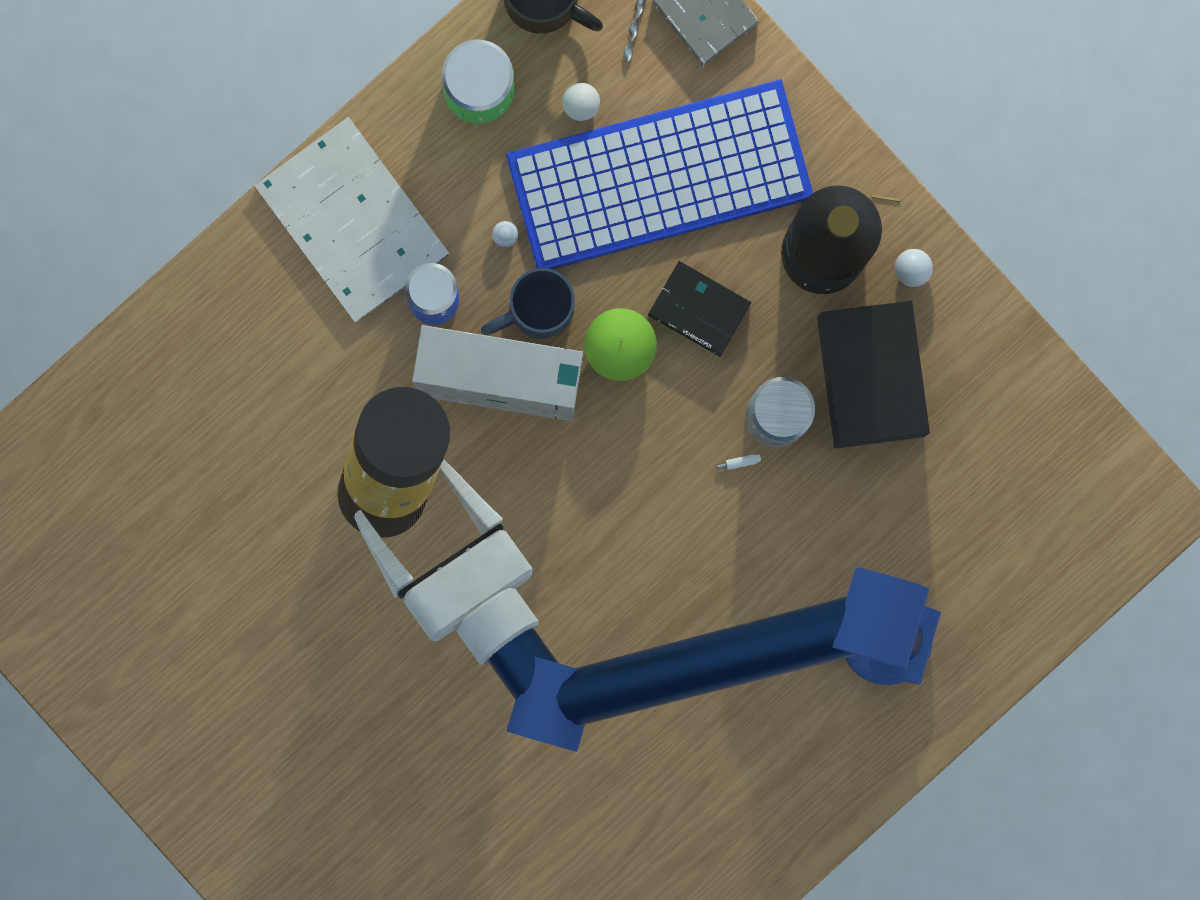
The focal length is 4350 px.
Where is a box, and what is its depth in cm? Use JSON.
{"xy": [497, 373], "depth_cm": 435.8}
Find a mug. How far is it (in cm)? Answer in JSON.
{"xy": [549, 15], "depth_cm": 458.5}
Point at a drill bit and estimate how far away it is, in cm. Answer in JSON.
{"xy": [633, 30], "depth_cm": 458.2}
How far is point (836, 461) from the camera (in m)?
4.57
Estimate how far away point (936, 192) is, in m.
5.51
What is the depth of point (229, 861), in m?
4.54
